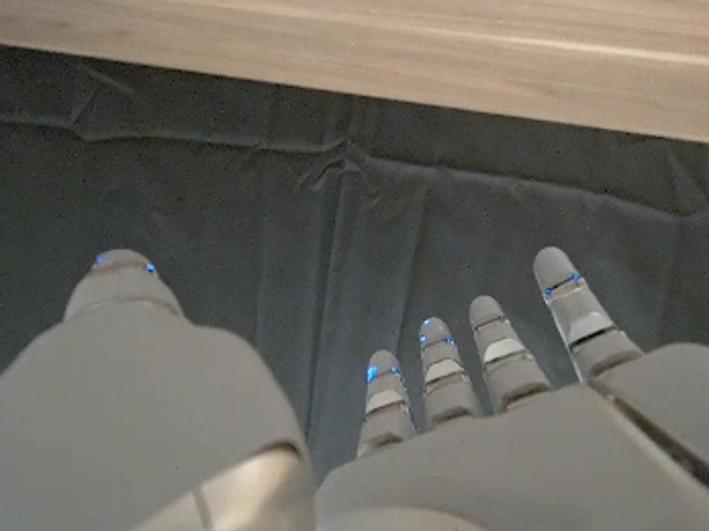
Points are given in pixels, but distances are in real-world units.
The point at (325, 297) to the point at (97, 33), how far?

0.335 m

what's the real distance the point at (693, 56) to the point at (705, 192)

0.265 m

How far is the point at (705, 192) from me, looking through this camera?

0.506 m

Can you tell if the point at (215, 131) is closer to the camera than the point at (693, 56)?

no

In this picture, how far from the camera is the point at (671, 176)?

0.516 m

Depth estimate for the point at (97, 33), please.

0.476 m

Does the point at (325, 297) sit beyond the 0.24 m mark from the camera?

yes

